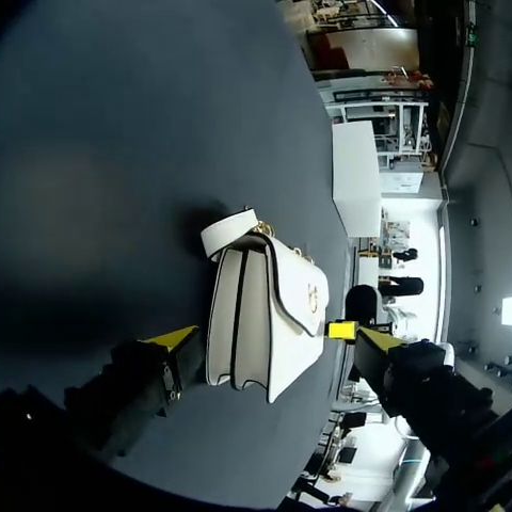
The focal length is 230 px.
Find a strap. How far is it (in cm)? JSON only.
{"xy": [221, 234], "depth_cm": 15.8}
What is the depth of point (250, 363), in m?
0.158
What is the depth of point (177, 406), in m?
0.139
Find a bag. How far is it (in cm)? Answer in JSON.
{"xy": [271, 293], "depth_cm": 16.9}
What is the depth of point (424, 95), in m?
2.624
